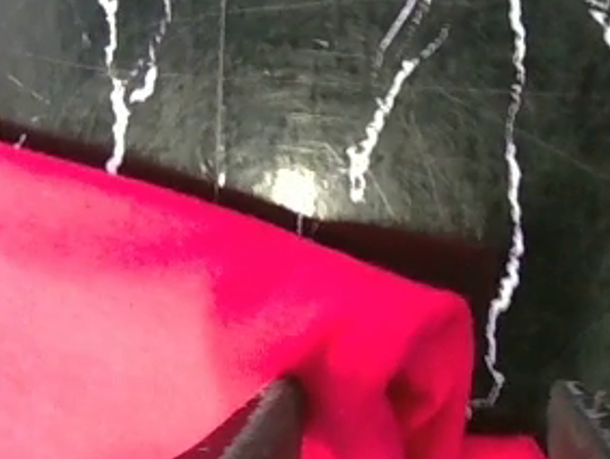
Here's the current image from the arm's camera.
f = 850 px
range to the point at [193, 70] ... 16.7 cm.
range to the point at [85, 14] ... 17.2 cm.
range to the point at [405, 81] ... 15.3 cm.
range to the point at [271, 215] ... 16.6 cm.
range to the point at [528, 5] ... 14.4 cm.
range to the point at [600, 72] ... 14.1 cm.
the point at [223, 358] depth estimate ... 15.3 cm.
